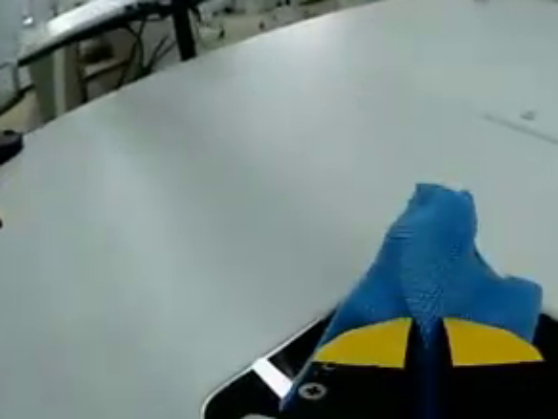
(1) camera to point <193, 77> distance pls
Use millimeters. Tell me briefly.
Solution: Looking through the camera, point <193, 77> is about 534 millimeters away.
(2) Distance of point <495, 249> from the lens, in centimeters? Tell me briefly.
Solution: Point <495, 249> lies at roughly 21.0 centimeters from the camera.
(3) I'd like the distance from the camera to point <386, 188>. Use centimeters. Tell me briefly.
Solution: Along the camera's viewing axis, point <386, 188> is 27.5 centimeters out.
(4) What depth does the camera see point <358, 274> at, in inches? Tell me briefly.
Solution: The camera sees point <358, 274> at a depth of 8.8 inches.
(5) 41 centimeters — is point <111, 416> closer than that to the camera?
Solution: Yes
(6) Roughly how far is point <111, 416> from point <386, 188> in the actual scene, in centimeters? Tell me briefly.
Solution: distance from point <111, 416> to point <386, 188> is roughly 23.1 centimeters
